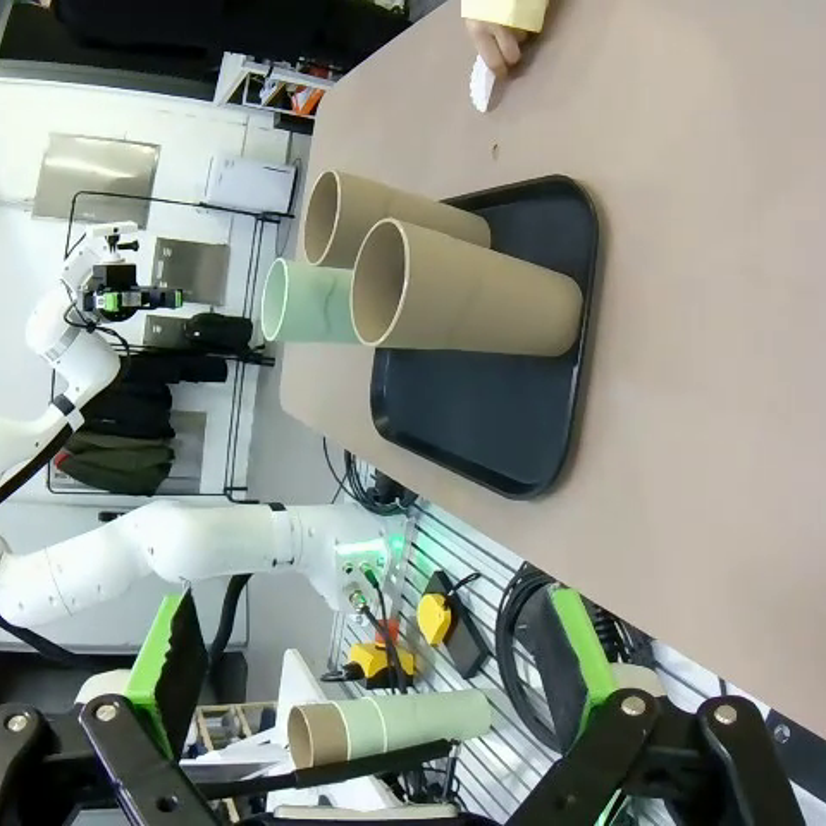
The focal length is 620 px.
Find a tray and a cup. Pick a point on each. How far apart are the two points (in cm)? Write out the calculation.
Tray: pixel (491, 417), depth ≈ 54.4 cm
Cup: pixel (345, 205), depth ≈ 47.7 cm
Offset across the image ≈ 21.2 cm
Depth offset = 54.4 - 47.7 = 6.7 cm
Distance = √(offset across the image² + depth offset²) = √(21.2² + 6.7²) = 22.2 cm
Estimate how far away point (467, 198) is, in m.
0.57
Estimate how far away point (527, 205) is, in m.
0.50
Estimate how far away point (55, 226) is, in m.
3.70
